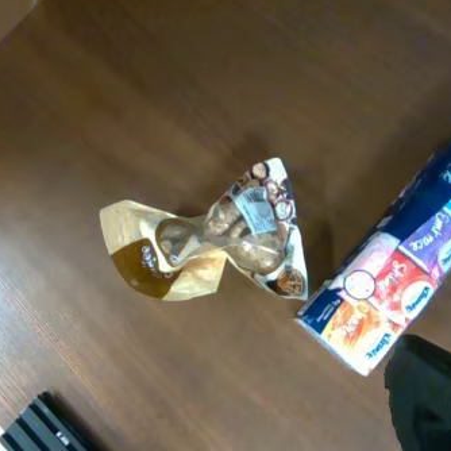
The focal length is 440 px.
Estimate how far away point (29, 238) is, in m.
0.516
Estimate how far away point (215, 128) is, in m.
0.514
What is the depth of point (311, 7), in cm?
53.1
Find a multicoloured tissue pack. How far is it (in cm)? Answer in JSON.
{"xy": [366, 303], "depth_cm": 39.6}
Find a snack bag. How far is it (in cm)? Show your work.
Pixel: (172, 250)
Endpoints: (121, 276), (295, 226)
Size in the image = √((295 − 121)² + (276 − 226)²) = 181 px
Real size ≈ 18.0 cm
Depth = focal length × real size / size in the image = 440 × 18.0 / 181 = 43.8 cm
